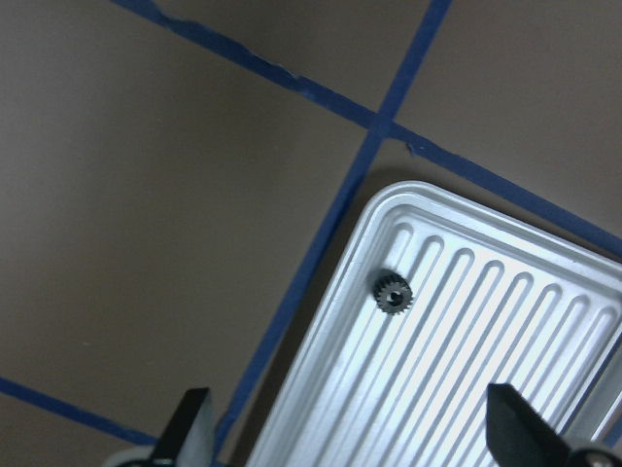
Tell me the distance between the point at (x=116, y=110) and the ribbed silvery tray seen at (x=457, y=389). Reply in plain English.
Best guess: 26 centimetres.
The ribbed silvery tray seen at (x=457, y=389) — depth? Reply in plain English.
About 29 centimetres from the camera.
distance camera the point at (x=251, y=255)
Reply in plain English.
It's about 26 centimetres away.
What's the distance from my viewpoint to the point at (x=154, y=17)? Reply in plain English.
Close to 23 centimetres.
